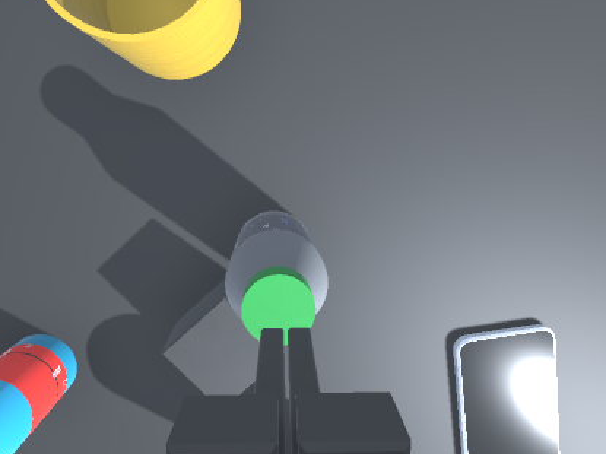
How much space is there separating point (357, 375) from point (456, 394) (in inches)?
2.91

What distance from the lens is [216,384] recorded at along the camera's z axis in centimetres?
24.9

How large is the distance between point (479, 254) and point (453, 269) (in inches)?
0.79

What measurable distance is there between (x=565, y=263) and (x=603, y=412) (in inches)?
4.72

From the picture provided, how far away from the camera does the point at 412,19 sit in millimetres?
272

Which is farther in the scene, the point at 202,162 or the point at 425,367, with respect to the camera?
the point at 425,367

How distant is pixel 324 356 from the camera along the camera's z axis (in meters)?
0.30

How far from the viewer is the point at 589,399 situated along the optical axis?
32.8cm

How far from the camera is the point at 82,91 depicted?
0.26 m

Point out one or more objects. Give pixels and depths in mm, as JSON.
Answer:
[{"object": "block", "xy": [213, 346], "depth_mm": 245}, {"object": "phone", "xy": [508, 406], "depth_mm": 314}, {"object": "bottle", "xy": [275, 279], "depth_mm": 172}]

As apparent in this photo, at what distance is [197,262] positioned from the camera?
28.6 cm

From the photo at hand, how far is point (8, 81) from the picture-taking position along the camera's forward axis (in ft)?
0.84

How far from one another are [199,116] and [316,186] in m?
0.09

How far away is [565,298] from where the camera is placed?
0.31 meters

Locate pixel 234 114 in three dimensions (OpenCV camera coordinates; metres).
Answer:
(-0.044, -0.071, 0.272)

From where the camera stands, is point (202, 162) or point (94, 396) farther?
point (94, 396)

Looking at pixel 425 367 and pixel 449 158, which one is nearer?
pixel 449 158

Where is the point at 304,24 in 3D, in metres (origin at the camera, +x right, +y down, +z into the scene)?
(0.001, -0.125, 0.267)
